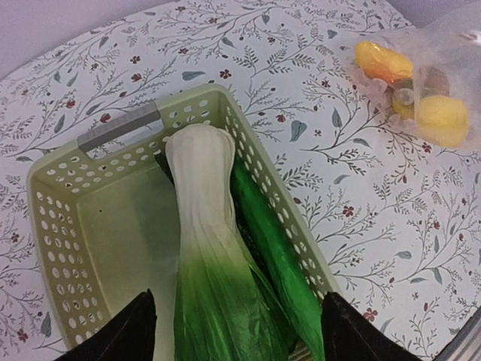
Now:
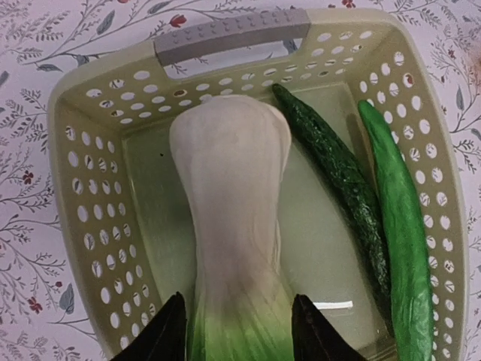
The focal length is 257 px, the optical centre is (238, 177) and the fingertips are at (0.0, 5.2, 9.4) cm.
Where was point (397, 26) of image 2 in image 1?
[221, 90]
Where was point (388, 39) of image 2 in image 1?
[220, 100]
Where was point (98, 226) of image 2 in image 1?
[61, 264]
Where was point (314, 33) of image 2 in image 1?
[164, 114]
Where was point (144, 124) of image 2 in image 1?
[88, 192]
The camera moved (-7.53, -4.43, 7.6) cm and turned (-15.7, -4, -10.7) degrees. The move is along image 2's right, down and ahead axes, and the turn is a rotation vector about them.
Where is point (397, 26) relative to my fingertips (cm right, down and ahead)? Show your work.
In image 1: (221, 90)
Lens distortion: too large to triangulate
Depth by eye: about 11.3 cm
Right of the camera: about 9.4 cm
Down from the camera: about -8.9 cm
From the fingertips = (right, down, depth) - fingertips = (9.4, -8.9, 11.3) - (0.0, 5.2, 9.4) = (9.4, -14.1, 1.9) cm
Between the fingers? no
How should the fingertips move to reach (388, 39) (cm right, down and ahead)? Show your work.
In image 1: (220, 100)
Lens distortion: too large to triangulate
Depth by eye: about 12.4 cm
Right of the camera: about 9.3 cm
Down from the camera: about -8.5 cm
From the fingertips = (right, down, depth) - fingertips = (9.3, -8.5, 12.4) - (0.0, 5.2, 9.4) = (9.3, -13.7, 3.0) cm
Between the fingers? no
